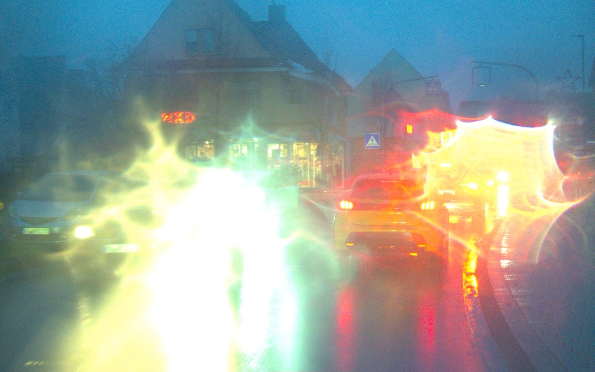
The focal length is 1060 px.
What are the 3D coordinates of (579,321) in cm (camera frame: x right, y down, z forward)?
(278, 134, 1037)

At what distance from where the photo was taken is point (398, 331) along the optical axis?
15.7m

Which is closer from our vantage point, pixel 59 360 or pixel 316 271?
pixel 59 360

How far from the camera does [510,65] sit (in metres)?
45.4

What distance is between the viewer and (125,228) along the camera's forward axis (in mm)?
15154

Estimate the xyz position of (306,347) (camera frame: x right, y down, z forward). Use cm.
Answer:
(9, 137, 886)

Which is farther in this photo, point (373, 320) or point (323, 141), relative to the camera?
point (323, 141)

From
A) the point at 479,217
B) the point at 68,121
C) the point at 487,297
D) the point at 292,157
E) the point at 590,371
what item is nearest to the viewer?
the point at 590,371

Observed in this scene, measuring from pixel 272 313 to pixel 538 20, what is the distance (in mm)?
36101

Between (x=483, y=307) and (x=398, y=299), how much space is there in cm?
407

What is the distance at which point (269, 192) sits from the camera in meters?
32.9

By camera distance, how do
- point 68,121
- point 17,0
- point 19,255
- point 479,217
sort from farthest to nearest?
point 68,121 → point 479,217 → point 19,255 → point 17,0

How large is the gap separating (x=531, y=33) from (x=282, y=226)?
17.2 m

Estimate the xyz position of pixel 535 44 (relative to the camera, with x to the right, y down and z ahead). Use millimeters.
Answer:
(10173, -5788, 45026)

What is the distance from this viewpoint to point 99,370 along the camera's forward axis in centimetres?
813

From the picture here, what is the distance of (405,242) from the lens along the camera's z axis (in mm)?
15663

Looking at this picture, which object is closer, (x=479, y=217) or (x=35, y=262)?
(x=35, y=262)

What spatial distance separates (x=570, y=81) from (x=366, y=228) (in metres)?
31.3

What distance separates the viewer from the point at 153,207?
15177 mm

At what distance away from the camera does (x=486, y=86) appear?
45.6 metres

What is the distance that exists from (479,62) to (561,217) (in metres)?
7.43

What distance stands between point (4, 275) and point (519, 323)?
8.42 meters

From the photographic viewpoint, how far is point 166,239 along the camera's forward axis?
15.2 metres
